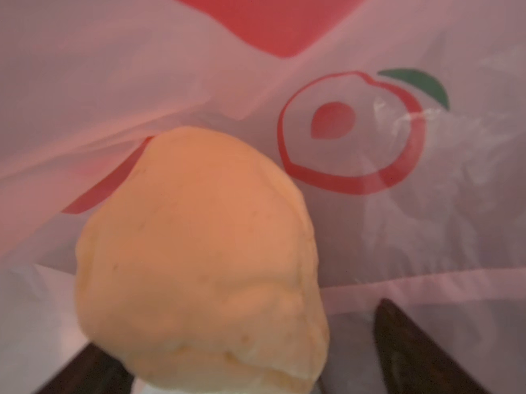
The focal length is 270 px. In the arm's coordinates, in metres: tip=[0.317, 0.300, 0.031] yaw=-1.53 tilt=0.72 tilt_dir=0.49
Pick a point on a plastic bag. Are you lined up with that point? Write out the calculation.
Plastic bag: pixel (425, 65)
Where the gripper would land if it went straight down: (252, 317)
Error right in the image ≈ 0.065 m
Error up in the image ≈ 0.086 m
Image right, in the arm's axes = (cos(yaw), sin(yaw)) = (cos(-1.53), sin(-1.53)) = (0.041, -0.999)
Image up, in the arm's axes = (-sin(yaw), cos(yaw)) = (0.999, 0.041)
Move = error right × image right + error up × image up = 0.065 × (0.041, -0.999) + 0.086 × (0.999, 0.041) = (0.089, -0.061) m
New position = tip + move = (0.317, 0.300) + (0.089, -0.061) = (0.406, 0.239) m
Distance to move = √(0.089² + (-0.061)²) = 0.108 m
Lined up (within 0.02 m)? 0.108 ≥ 0.02, so no
